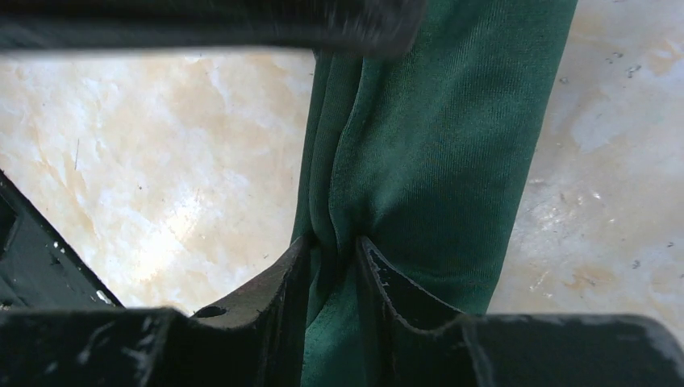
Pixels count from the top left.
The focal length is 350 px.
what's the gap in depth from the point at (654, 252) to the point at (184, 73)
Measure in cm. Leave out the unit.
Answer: 4.6
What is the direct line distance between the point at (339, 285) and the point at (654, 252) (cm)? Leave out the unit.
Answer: 11.8
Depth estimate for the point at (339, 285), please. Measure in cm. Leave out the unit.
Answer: 15.8
